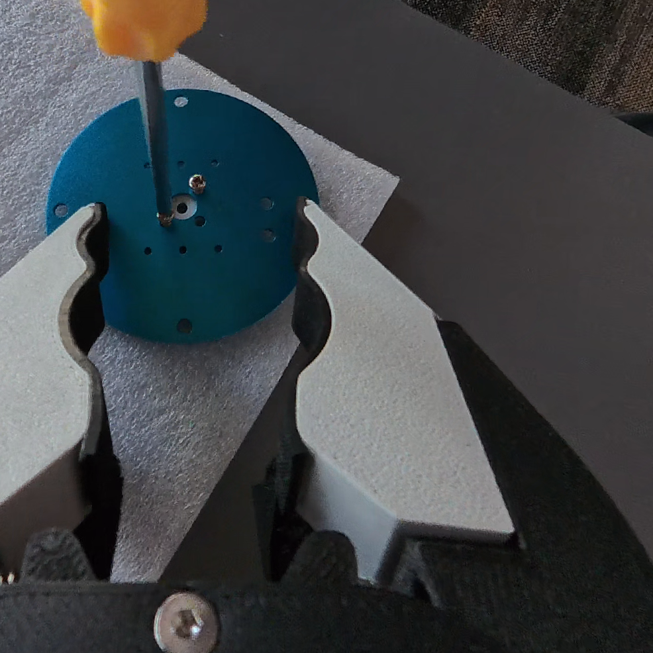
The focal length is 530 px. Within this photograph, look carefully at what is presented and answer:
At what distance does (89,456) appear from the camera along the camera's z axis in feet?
0.225

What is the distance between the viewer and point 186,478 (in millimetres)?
138

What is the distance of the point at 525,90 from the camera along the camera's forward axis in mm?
201

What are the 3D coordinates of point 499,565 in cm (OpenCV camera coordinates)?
(1.7, 2.5, 6.9)

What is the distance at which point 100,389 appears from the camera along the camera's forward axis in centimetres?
7.6

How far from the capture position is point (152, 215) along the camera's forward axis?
14.3 cm

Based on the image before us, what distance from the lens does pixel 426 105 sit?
0.188 metres

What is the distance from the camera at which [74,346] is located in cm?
8.2

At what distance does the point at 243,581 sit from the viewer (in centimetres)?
13.9

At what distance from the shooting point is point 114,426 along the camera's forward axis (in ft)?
0.444
